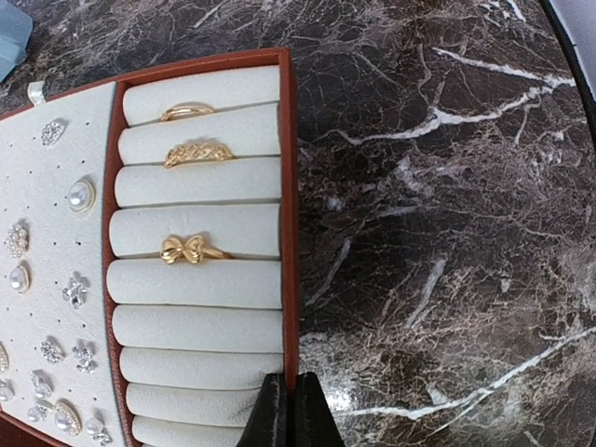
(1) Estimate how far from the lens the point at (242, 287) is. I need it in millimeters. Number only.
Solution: 87
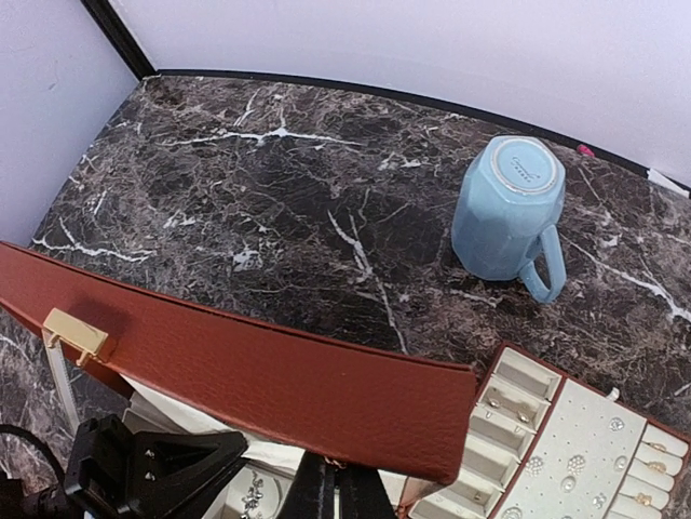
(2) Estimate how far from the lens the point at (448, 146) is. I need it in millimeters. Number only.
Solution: 365
